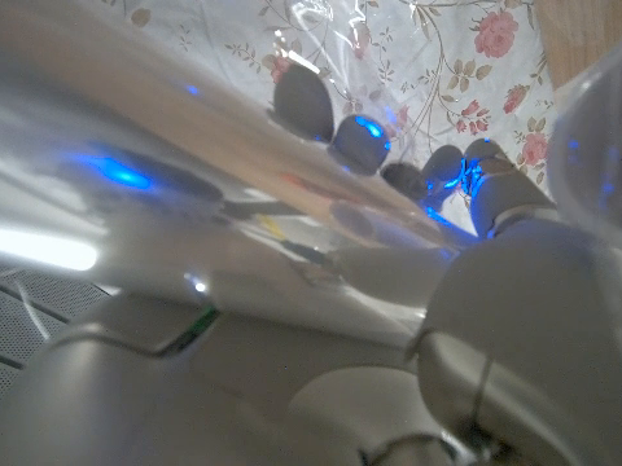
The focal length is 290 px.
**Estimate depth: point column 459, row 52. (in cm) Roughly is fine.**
43cm.

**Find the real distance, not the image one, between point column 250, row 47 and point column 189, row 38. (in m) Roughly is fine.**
0.08m.

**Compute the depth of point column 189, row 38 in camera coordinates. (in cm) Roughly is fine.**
42cm.

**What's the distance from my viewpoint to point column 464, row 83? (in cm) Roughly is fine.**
45cm.

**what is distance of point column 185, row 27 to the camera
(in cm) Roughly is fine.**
42cm.

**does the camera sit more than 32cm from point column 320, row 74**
Yes.

